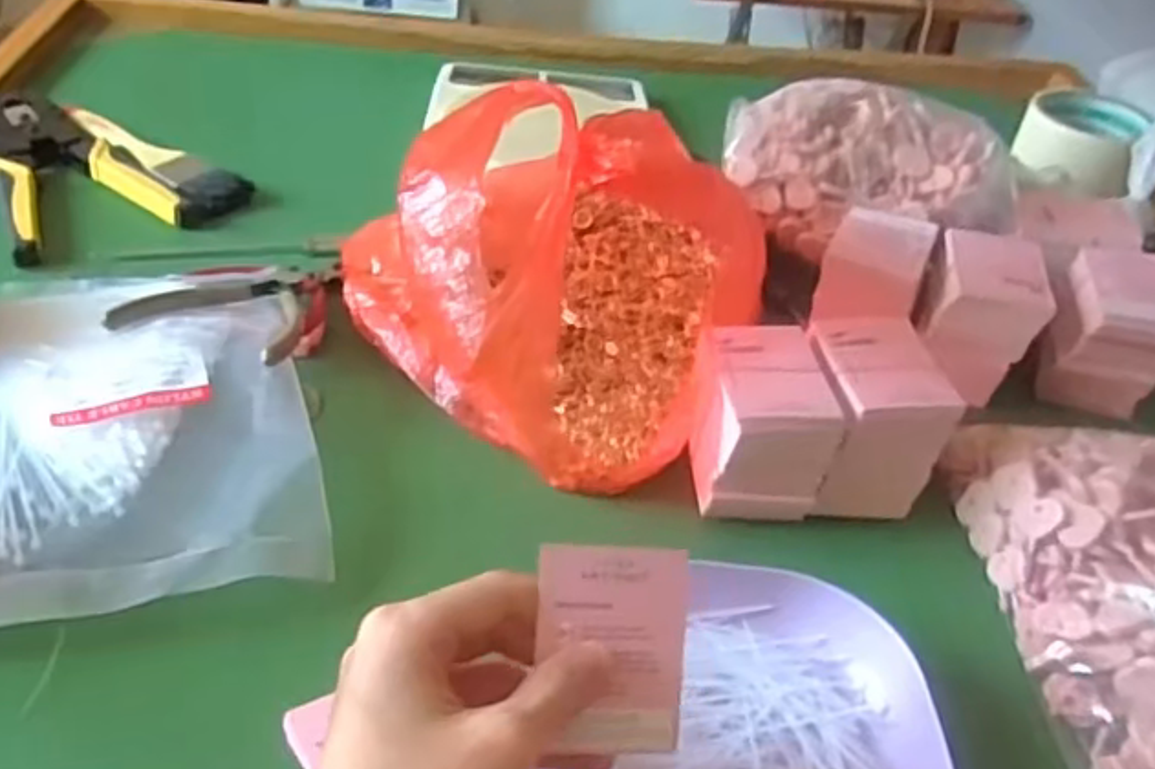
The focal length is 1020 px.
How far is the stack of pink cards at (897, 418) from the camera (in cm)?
47.9
